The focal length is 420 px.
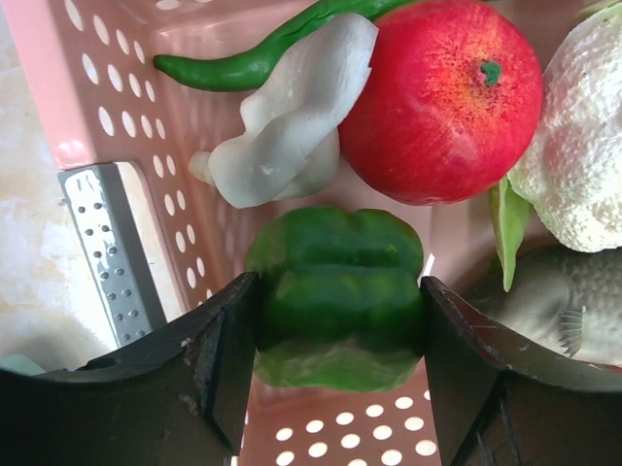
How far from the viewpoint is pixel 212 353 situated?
92 millimetres

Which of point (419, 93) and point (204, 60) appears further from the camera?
point (204, 60)

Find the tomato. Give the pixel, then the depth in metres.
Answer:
[438, 97], 0.127 metres

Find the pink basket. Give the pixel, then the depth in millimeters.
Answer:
(114, 97), 135 millimeters

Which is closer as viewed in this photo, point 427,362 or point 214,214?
point 427,362

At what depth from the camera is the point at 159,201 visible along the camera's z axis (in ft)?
0.502

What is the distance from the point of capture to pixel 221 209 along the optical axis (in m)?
0.200

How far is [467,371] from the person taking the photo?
87 millimetres

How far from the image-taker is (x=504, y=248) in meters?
0.172

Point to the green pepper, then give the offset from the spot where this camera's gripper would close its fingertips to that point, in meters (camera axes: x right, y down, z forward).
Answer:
(337, 282), offset (-0.002, -0.005, -0.029)

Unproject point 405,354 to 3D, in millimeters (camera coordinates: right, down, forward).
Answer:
(28, 36, 123)

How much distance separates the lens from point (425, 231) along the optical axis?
0.686ft

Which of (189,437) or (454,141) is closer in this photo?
(189,437)

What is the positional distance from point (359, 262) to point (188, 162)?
0.102 meters

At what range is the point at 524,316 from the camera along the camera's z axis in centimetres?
17.6

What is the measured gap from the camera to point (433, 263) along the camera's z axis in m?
0.212

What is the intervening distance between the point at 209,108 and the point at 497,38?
12.4cm

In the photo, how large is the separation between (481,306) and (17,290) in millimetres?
217

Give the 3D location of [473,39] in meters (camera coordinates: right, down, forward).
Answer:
(0.051, -0.060, 0.127)

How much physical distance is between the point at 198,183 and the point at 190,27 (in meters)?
0.069
